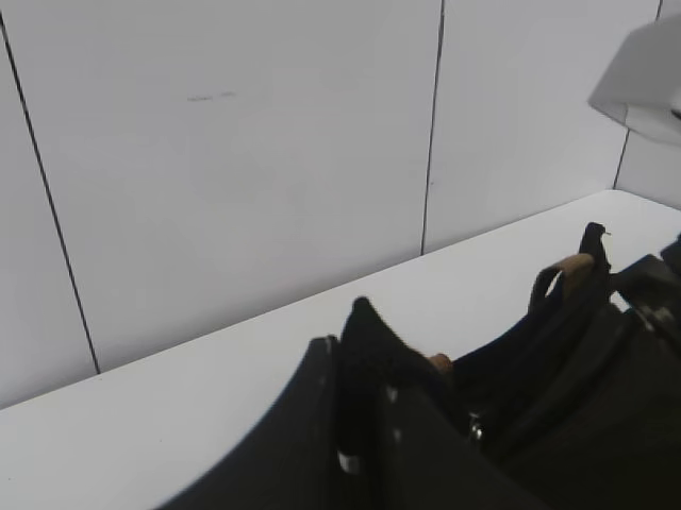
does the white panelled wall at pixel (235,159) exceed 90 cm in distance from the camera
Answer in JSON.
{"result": false}
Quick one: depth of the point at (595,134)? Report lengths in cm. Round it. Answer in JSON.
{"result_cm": 82}
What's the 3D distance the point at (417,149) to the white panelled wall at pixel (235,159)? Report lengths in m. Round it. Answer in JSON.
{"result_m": 0.23}
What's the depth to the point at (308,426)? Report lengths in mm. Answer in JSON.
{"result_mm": 81}
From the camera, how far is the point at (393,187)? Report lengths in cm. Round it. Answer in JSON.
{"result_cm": 64}
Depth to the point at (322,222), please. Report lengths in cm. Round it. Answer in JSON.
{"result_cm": 60}
